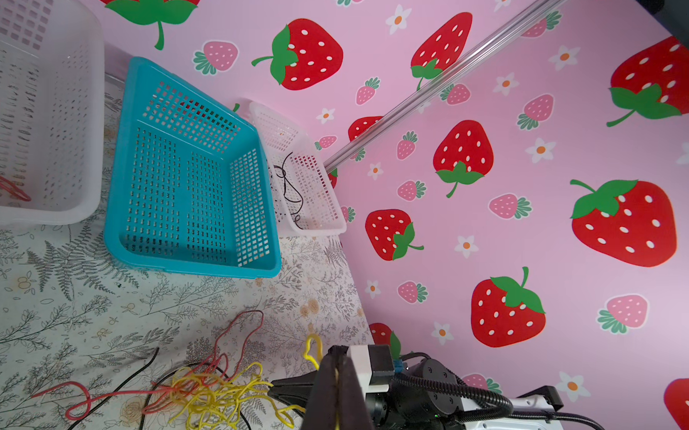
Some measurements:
- Which has the larger distance to the camera, pixel (284, 0) or pixel (622, 19)? Reply in plain English.
- Of pixel (284, 0) and pixel (622, 19), the camera is farther from pixel (622, 19).
- From the camera, how far is pixel (194, 11)? Reply in plain English.
- Looking through the camera, pixel (194, 11) is about 47.5 cm away.
- how far away is pixel (466, 49) from the camera in this shot
Reply in plain English.
- In this image, the depth of pixel (466, 49) is roughly 80.6 cm.
- How long would a straight line from pixel (391, 259) to pixel (622, 19) be? Reply in plain English.
- The vector from pixel (391, 259) to pixel (622, 19) has a length of 80.8 cm.
- How much is the distance from pixel (68, 333) to pixel (194, 11)? Reply in plain English.
- In the real scene, pixel (68, 333) and pixel (194, 11) are separated by 51.6 cm, point to point.
- farther from camera: pixel (391, 259) or pixel (482, 334)? Reply in plain English.
- In this photo, of pixel (391, 259) and pixel (482, 334), the more distant one is pixel (391, 259).
- How far off is pixel (466, 49) from pixel (482, 334)? Reply in plain English.
- The 3D distance between pixel (482, 334) and pixel (466, 49) comes to 78.5 cm.
- what is distance of pixel (68, 333) to the camera
Reply in plain English.
- The z-distance from the camera to pixel (68, 333) is 29.5 cm.
